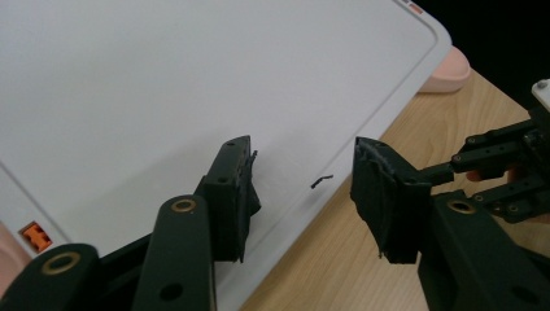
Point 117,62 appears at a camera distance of 16.4 cm.
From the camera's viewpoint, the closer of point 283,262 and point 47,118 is point 47,118.
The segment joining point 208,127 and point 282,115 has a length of 4.2 cm.
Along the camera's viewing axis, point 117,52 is 16.7 cm out.
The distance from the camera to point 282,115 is 16.3 cm.
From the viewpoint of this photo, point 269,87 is 17.1 cm away.
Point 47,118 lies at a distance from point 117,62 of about 4.8 cm.
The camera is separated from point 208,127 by 15.6 cm.
